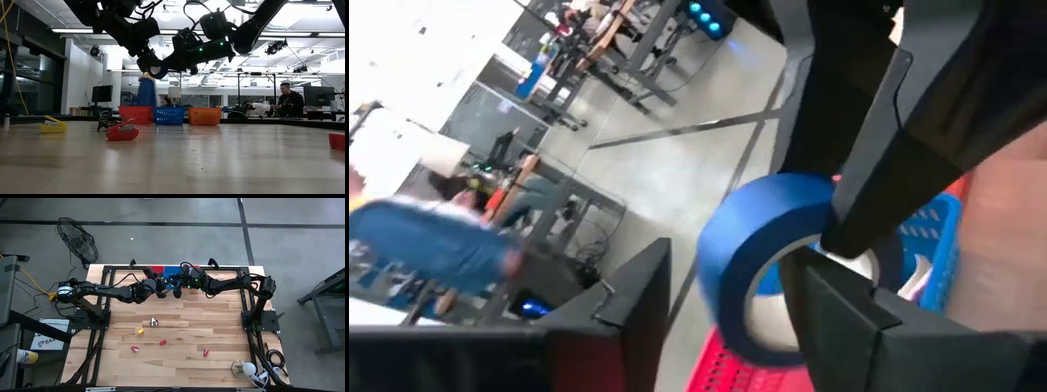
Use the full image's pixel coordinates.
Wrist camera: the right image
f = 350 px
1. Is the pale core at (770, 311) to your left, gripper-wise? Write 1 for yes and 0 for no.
0
